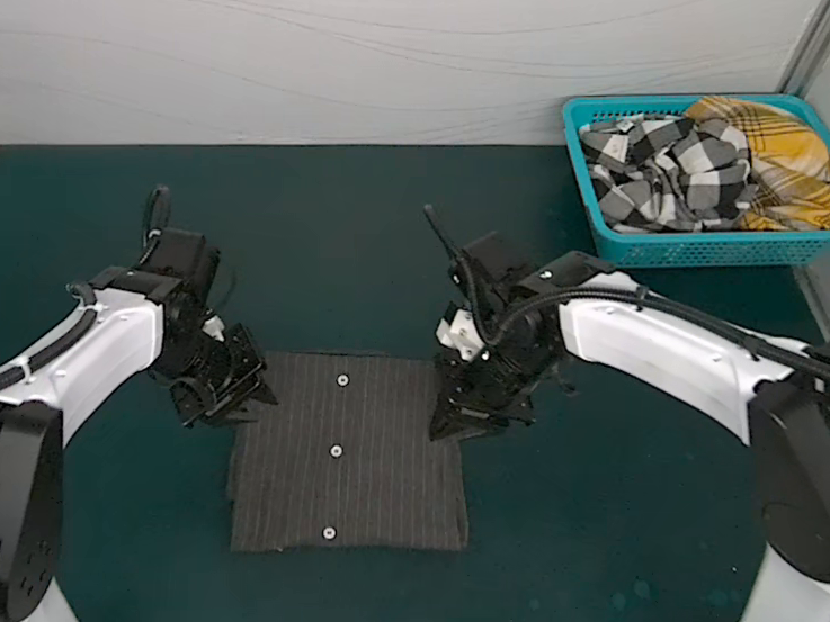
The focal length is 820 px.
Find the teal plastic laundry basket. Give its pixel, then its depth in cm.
(772, 250), 105.9 cm
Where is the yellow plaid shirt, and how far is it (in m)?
(797, 187), 1.055 m
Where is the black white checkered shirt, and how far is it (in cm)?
(651, 171), 112.0 cm
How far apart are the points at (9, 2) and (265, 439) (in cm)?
64.8
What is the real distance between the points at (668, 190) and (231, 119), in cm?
62.6
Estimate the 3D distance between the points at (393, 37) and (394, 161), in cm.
18.0
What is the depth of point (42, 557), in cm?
49.0
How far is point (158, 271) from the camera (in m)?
0.76
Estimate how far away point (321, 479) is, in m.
0.87
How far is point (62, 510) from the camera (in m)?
0.51
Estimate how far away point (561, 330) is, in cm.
66.5
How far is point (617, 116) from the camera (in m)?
1.18
